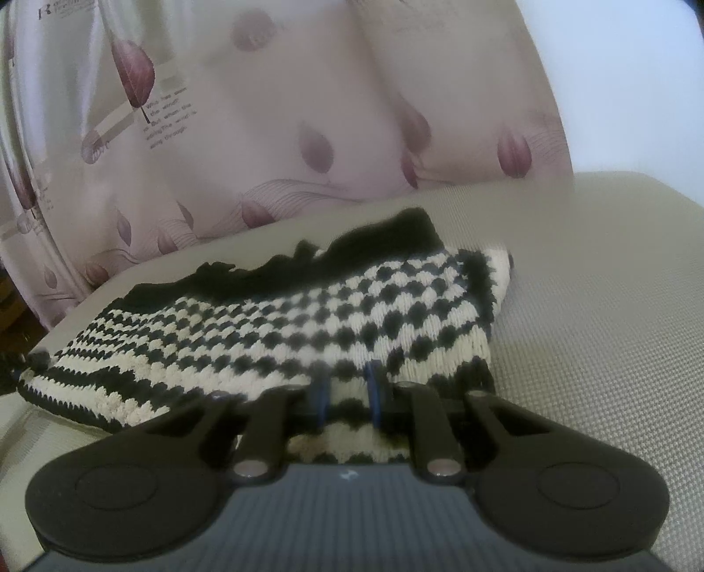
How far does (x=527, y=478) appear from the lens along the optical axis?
48 millimetres

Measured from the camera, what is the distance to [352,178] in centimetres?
50.1

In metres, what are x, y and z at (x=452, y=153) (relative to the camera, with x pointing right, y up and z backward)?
(0.149, 0.197, -0.422)

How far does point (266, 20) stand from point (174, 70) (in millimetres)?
174

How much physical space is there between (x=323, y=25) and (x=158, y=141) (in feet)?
1.105

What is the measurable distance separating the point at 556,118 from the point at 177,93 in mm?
601

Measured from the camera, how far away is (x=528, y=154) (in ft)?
1.323

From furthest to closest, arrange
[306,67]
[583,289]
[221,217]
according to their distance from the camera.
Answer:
[221,217]
[306,67]
[583,289]

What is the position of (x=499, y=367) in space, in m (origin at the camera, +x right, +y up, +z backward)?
(0.086, -0.043, -0.168)

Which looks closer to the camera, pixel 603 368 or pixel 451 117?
pixel 603 368

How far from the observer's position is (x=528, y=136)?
1.271 feet

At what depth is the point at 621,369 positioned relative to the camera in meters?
0.131

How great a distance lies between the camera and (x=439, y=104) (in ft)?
1.250

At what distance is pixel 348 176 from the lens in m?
0.500

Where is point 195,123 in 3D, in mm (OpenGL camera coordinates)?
(-259, 282, -457)

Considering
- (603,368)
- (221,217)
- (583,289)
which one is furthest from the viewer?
(221,217)

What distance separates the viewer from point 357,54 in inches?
14.95

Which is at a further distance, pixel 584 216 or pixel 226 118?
pixel 226 118

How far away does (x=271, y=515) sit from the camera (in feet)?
0.152

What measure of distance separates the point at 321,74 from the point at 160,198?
410 mm

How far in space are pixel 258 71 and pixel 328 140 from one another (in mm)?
167

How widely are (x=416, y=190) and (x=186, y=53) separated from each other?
1.492 ft
